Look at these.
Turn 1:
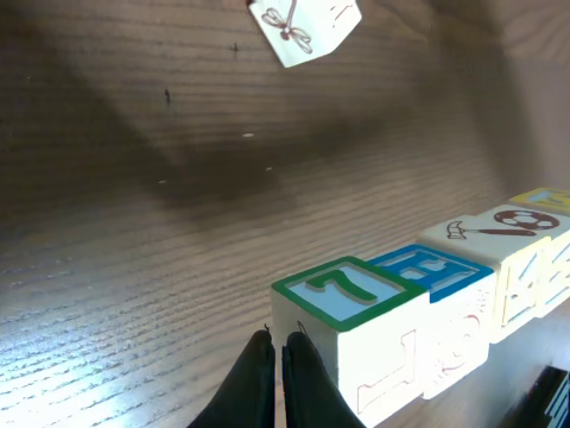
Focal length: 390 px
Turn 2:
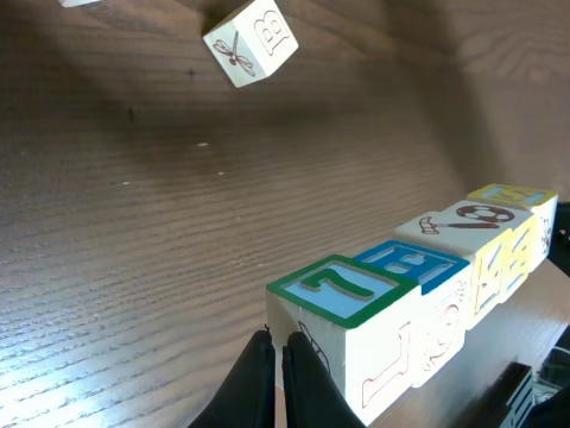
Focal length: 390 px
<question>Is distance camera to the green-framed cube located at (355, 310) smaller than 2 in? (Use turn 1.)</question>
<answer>No</answer>
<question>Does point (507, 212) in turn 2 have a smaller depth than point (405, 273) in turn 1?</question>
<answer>No</answer>
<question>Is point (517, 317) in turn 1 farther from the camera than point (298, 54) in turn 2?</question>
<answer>No</answer>
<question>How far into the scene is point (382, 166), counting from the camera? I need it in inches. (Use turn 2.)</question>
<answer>12 in</answer>
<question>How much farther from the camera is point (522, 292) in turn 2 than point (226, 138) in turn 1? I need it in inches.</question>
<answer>16 in</answer>
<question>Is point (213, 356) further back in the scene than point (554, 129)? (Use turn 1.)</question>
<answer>No</answer>
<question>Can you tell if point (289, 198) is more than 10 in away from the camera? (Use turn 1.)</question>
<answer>No</answer>
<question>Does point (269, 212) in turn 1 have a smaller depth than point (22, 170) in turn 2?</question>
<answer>No</answer>
